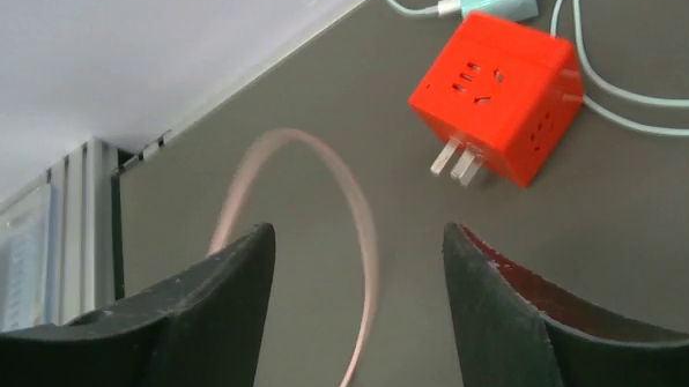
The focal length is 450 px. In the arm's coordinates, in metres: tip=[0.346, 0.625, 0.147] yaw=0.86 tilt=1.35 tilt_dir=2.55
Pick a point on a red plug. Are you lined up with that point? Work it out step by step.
Red plug: at (499, 95)
Spot straight below the gripper: (458, 291)
Gap right in the picture ~ 0.045 m
Gap up in the picture ~ 0.074 m
Picture right, in the arm's axes = (cos(yaw), sin(yaw)) = (cos(0.86), sin(0.86)) = (0.652, 0.758)
Picture up, in the arm's axes = (-sin(yaw), cos(yaw)) = (-0.758, 0.652)
Move = gap right * picture right + gap up * picture up = 0.045 * (0.652, 0.758) + 0.074 * (-0.758, 0.652) = (-0.027, 0.082) m
Target = tip + move = (0.346, 0.625) + (-0.027, 0.082) = (0.319, 0.707) m
Distance to move = sqrt((-0.027)**2 + 0.082**2) = 0.086 m
Lined up (within 0.02 m)? 0.086 >= 0.02, so no
